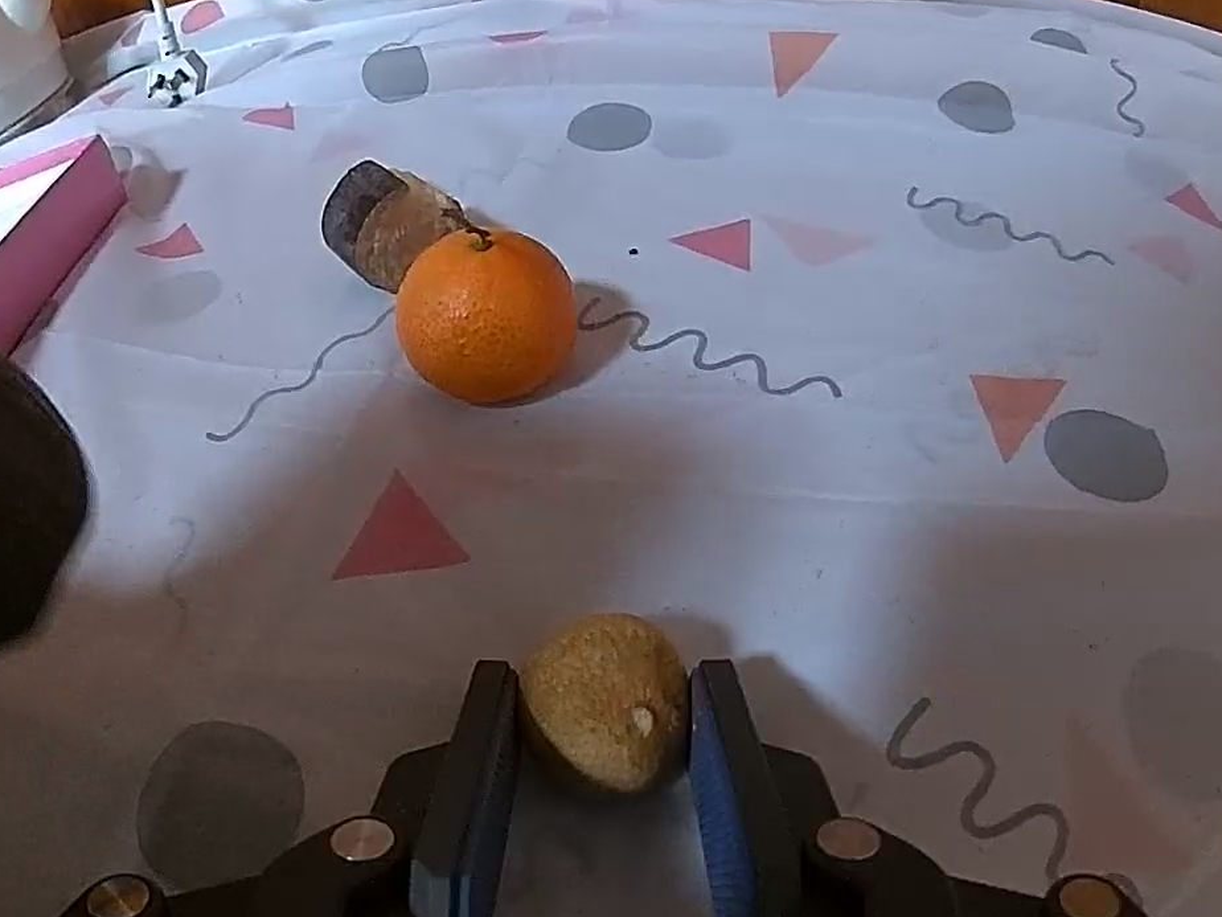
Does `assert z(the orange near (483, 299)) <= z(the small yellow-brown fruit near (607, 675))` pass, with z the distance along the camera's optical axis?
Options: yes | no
no
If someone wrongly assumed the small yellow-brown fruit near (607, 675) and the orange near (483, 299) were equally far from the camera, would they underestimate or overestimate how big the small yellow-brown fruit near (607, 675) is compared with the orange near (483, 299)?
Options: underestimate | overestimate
overestimate
